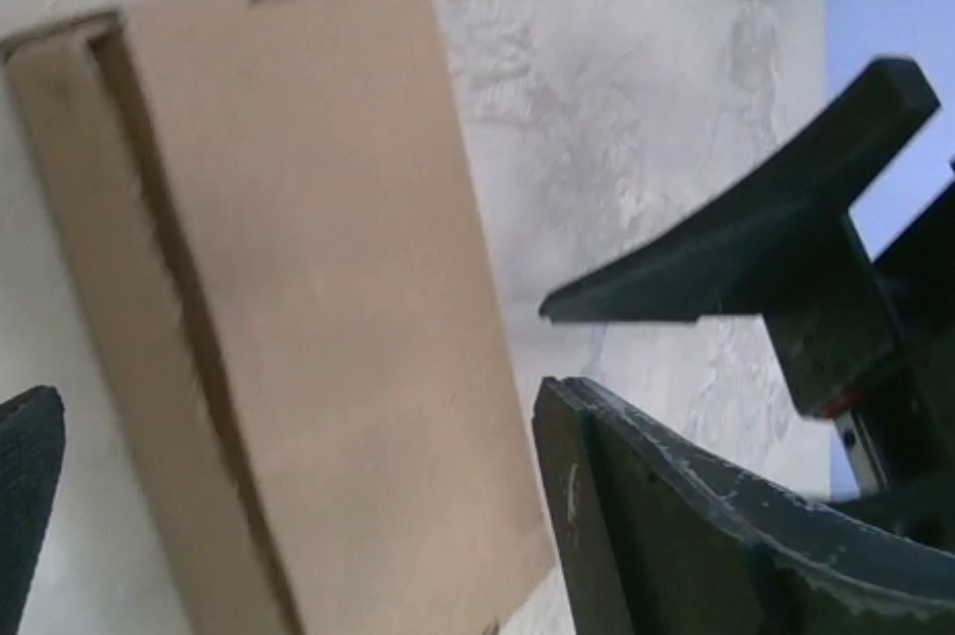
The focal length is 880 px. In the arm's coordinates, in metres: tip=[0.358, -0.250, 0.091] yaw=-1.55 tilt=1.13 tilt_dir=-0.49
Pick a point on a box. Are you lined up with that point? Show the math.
Box: at (240, 123)
Where the gripper would land if it went straight down: (77, 369)
Offset right in the picture ≈ 0.004 m
Offset up in the picture ≈ 0.050 m
Picture right, in the arm's axes = (cos(yaw), sin(yaw)) = (cos(-1.55), sin(-1.55)) = (0.021, -1.000)
Picture up, in the arm's axes = (-sin(yaw), cos(yaw)) = (1.000, 0.021)
Move = offset right · picture right + offset up · picture up = 0.004 · (0.021, -1.000) + 0.050 · (1.000, 0.021) = (0.050, -0.003) m
Target = tip + move = (0.358, -0.250) + (0.050, -0.003) = (0.408, -0.253) m
Distance to move = √(0.050² + (-0.003)²) = 0.050 m
Lined up (within 0.02 m)? 0.050 ≥ 0.02, so no
